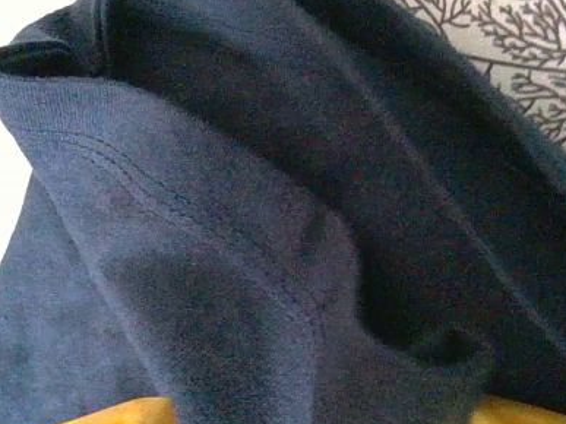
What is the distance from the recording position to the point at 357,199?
0.10 metres

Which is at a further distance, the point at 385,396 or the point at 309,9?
the point at 309,9

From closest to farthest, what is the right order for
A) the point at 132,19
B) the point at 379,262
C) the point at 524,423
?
the point at 524,423 → the point at 379,262 → the point at 132,19

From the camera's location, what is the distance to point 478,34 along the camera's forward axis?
0.09 meters

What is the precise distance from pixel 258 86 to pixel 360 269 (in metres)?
0.04

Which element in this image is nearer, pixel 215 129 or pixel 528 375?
pixel 528 375

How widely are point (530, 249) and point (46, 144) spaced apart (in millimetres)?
98

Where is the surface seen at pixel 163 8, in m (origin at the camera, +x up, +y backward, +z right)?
(0.045, -0.126, -0.026)

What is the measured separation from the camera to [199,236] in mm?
111

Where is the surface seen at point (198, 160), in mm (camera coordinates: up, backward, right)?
(10, -110, -16)

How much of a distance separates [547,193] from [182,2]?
83 millimetres

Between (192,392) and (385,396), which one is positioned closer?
(385,396)

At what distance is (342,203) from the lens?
0.10 m

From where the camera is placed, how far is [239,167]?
0.11m

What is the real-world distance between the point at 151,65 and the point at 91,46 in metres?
0.02

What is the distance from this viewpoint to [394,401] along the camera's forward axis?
8.1cm

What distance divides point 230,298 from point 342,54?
0.167 feet

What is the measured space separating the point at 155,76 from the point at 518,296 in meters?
0.09

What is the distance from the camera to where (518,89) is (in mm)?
92

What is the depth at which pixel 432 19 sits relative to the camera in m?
0.10

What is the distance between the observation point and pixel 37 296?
17.3cm

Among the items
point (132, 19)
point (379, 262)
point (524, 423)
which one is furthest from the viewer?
point (132, 19)

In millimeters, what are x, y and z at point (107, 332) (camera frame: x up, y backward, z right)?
(-33, -158, -48)
